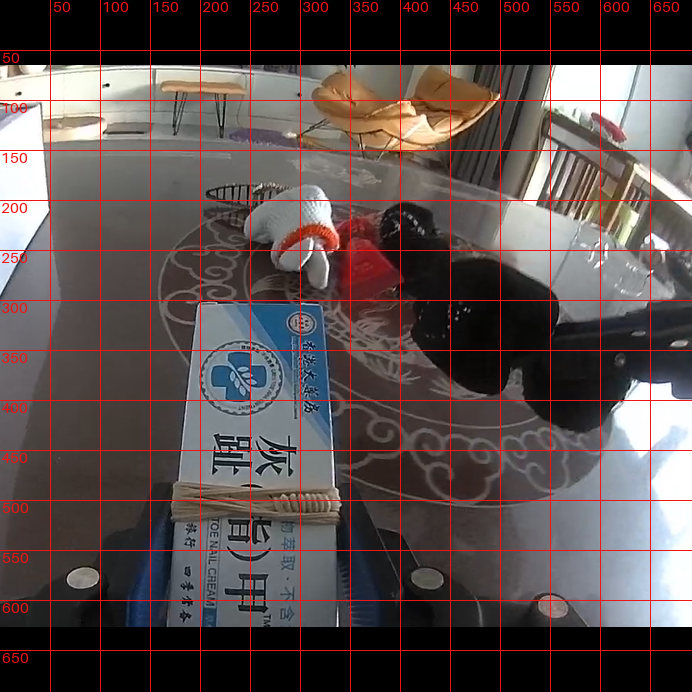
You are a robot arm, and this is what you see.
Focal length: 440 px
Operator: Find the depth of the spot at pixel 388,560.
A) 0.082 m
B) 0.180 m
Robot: A
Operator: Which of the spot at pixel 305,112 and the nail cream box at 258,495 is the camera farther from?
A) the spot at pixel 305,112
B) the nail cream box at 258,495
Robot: A
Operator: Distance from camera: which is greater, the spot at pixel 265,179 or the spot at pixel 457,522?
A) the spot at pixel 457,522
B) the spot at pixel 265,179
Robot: B
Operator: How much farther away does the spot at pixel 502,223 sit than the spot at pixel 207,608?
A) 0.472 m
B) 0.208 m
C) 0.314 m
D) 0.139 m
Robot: A
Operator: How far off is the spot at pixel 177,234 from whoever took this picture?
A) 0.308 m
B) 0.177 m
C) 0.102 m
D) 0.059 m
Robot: A
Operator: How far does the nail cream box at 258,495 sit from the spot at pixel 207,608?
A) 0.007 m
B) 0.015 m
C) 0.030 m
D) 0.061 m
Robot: C
